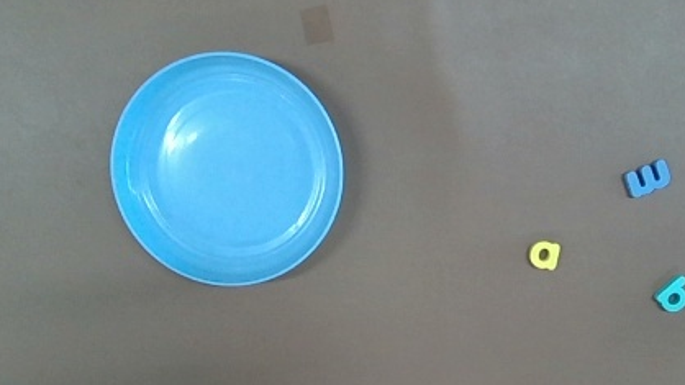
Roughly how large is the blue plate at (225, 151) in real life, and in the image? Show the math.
Real size: about 19.9 cm
Opposite edges: (226, 53), (226, 285)
Apparent size = 285 - 53 = 232 px
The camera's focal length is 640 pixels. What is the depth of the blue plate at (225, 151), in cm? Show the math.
Depth = focal length * real size / apparent size = 640 * 19.9 / 232 = 54.9 cm
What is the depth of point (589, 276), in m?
0.577
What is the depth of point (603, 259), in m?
0.575
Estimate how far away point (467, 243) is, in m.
0.572
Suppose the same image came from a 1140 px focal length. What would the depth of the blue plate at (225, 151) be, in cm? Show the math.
Depth = focal length * real size / apparent size = 1140 * 19.9 / 232 = 97.8 cm
